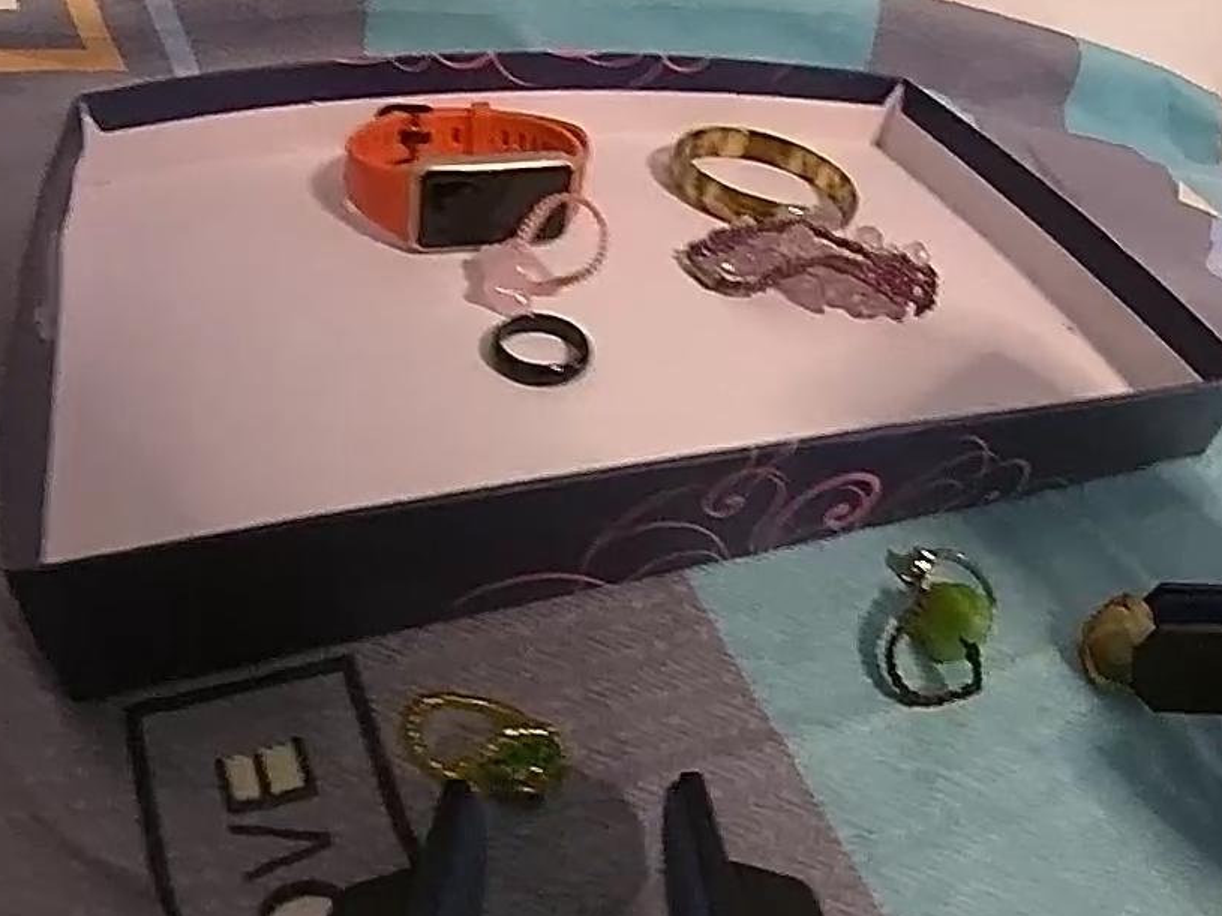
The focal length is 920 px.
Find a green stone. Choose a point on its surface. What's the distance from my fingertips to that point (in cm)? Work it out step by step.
Where the fingertips would meet: pixel (567, 812), depth ≈ 13.1 cm
Green stone: pixel (500, 759), depth ≈ 13.8 cm
Forward = object depth − fingertip depth = 13.8 − 13.1 = 0.7 cm
Right of the fingertips ≈ -1.0 cm
Down from the fingertips ≈ -0.6 cm
Straight-line distance = √(forward² + right² + down²) = √(0.7² + (-1.0)² + (-0.6)²) = 1.4 cm
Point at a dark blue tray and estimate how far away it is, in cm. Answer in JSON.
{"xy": [859, 504], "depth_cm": 17.3}
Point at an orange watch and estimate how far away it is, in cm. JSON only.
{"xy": [462, 182], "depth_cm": 21.0}
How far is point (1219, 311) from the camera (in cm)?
30.1
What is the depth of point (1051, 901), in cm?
13.6
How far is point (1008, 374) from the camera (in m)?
0.23
